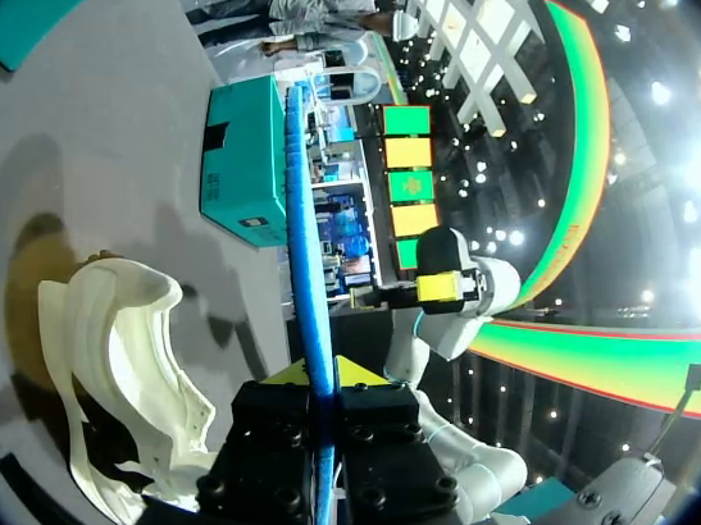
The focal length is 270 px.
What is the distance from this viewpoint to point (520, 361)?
13.147 feet

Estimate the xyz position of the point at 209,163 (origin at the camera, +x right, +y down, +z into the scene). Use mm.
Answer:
(-257, -183, 426)

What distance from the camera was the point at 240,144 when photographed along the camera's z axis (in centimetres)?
43.2

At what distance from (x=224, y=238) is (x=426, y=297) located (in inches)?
17.90

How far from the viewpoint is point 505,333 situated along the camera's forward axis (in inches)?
179.35

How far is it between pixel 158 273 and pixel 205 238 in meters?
0.335

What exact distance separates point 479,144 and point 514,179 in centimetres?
144.4

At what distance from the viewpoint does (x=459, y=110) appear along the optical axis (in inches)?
223.66

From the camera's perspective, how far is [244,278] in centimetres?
62.4

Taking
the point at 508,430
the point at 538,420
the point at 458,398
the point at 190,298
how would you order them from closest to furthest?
the point at 190,298 < the point at 538,420 < the point at 508,430 < the point at 458,398

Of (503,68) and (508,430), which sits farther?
(508,430)

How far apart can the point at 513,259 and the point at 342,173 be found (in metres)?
4.730

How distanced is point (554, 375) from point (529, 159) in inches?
152.48

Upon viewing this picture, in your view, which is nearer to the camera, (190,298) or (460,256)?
(460,256)

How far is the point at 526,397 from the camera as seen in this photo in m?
4.356

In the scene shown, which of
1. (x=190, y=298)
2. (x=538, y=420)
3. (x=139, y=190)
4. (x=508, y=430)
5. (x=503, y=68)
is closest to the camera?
(x=139, y=190)

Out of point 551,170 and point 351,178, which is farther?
point 351,178

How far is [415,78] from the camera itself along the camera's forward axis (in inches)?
267.53

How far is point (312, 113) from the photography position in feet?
18.639

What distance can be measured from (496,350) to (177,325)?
578.0cm

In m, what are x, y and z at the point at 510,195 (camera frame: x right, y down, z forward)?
(3.341, -1.369, 4.803)

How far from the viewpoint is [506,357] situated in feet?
14.487

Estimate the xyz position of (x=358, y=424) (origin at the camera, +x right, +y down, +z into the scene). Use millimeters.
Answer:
(3, 49, 72)
